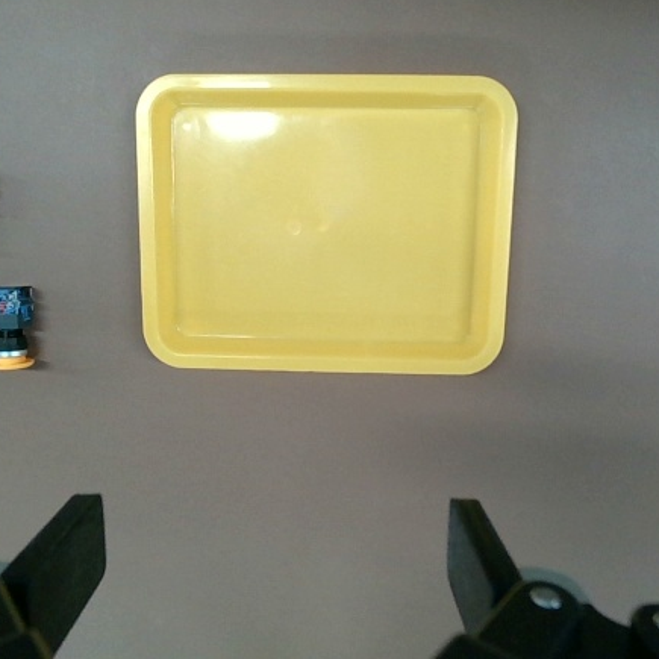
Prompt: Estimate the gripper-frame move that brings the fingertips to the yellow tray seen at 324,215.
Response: right 19 millimeters / up 91 millimeters / forward 399 millimeters

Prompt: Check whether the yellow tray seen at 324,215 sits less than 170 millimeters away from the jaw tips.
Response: no

